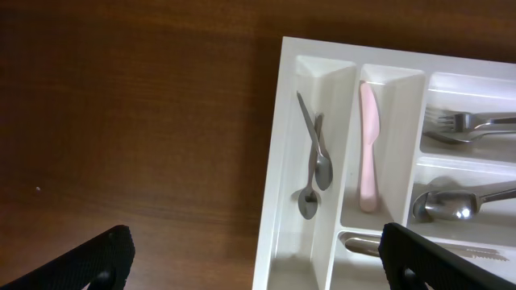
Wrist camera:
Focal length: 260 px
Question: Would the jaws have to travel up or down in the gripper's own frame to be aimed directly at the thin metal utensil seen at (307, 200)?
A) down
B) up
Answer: A

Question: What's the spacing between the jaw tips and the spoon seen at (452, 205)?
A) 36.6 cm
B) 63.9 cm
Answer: A

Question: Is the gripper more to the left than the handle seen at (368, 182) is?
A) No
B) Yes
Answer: B

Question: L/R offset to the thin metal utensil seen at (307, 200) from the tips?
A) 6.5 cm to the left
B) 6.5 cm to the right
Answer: B

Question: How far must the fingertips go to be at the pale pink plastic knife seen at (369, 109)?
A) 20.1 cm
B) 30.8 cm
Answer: B

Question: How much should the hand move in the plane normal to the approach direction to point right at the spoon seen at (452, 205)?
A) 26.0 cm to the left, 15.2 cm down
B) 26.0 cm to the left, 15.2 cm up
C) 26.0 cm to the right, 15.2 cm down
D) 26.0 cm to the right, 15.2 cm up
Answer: C

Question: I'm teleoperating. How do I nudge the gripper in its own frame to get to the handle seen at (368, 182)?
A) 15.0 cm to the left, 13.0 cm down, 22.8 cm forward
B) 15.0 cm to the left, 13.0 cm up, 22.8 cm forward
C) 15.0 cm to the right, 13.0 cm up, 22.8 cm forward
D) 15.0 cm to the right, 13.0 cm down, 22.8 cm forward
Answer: D

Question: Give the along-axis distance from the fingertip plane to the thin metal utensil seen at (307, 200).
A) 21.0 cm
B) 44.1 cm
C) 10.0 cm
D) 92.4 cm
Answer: A

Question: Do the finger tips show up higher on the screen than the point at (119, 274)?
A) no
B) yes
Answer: B

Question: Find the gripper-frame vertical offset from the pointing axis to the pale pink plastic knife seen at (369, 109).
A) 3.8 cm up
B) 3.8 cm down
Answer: B

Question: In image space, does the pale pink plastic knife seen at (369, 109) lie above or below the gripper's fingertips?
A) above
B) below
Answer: A

